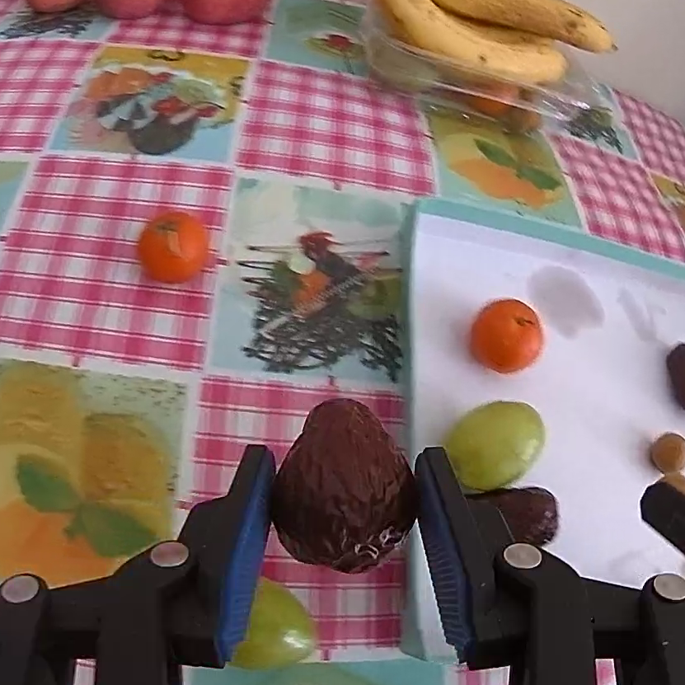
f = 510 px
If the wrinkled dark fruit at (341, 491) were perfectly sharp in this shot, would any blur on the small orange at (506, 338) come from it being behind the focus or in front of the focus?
behind the focus
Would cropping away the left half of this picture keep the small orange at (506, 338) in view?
yes
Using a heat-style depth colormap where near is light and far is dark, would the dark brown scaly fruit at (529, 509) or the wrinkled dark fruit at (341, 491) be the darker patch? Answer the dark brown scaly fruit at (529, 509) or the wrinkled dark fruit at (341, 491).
the dark brown scaly fruit
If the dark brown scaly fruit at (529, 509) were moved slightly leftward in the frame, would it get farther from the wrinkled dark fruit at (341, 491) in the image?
no
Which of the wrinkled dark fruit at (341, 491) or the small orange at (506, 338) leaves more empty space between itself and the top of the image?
the wrinkled dark fruit
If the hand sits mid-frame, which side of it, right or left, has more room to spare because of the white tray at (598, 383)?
left
